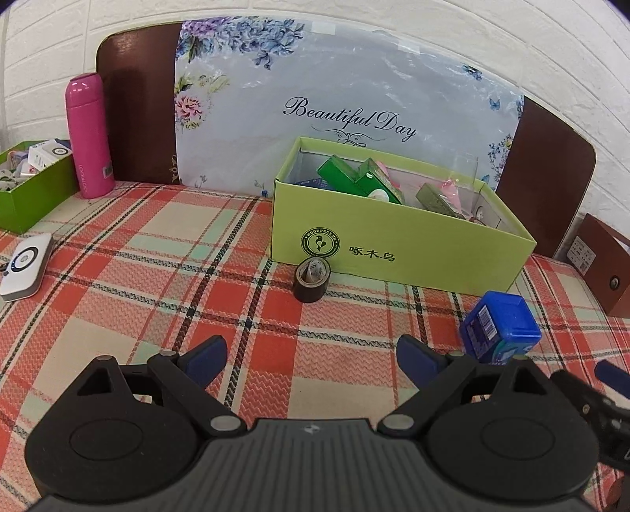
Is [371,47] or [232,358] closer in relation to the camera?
[232,358]

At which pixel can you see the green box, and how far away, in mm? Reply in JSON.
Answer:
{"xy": [398, 252], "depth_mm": 273}

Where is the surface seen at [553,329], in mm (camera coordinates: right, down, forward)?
(318, 83, 280)

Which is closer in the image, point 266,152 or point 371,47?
point 371,47

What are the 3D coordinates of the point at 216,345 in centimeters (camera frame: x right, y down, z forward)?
(-4.2, 3.5, 12.3)

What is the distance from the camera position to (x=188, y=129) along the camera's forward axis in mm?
355

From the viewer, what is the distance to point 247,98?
0.328m

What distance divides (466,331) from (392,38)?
35.1cm

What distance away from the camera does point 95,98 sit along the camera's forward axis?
0.276 m

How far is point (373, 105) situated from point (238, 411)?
361 mm

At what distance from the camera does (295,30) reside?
0.272 metres

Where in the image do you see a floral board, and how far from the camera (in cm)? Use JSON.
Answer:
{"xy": [335, 91], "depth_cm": 31.9}

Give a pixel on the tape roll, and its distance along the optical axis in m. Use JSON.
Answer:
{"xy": [311, 279], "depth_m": 0.263}

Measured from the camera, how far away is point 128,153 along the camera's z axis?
381 millimetres

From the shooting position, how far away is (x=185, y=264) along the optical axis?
27.3 centimetres

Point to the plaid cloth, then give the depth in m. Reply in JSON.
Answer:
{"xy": [130, 252], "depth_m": 0.272}

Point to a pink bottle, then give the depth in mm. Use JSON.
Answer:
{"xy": [88, 133], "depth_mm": 299}

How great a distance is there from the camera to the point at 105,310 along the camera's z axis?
8.33 inches

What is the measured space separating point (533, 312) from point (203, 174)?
506 millimetres

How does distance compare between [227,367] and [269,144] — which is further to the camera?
[269,144]

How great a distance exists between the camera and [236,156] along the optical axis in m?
0.383

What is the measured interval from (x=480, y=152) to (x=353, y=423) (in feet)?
1.369
